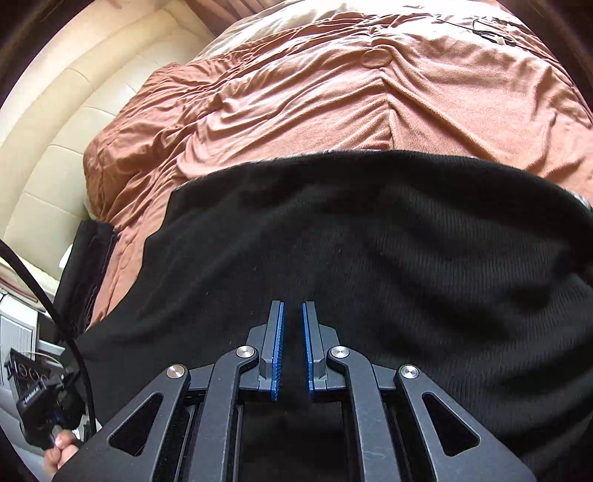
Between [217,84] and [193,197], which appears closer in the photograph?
[193,197]

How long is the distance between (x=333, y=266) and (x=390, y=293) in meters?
0.040

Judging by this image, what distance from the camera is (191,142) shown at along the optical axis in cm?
33.1

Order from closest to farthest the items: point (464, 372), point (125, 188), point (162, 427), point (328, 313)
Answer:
point (162, 427) → point (464, 372) → point (328, 313) → point (125, 188)

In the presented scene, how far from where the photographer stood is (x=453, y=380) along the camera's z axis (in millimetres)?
88

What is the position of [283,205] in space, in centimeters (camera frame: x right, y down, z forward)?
(-0.8, -3.4, 17.2)

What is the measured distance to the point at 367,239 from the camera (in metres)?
0.145

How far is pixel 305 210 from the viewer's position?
16.4cm

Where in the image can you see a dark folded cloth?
(89, 260)

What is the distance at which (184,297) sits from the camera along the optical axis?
17.8 centimetres

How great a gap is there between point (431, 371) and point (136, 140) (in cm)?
60.9

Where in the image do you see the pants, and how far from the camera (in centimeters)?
(371,260), 14.1 centimeters

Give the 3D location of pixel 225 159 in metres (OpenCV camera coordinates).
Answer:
(-0.084, -0.110, 0.257)

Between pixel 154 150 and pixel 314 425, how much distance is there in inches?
19.77

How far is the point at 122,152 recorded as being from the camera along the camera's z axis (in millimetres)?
398

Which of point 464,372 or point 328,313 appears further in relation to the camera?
point 328,313

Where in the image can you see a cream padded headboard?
(73, 111)

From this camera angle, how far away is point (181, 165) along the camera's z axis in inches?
12.10

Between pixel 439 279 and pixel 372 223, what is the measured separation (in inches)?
2.21

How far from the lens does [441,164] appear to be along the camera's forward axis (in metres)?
0.117
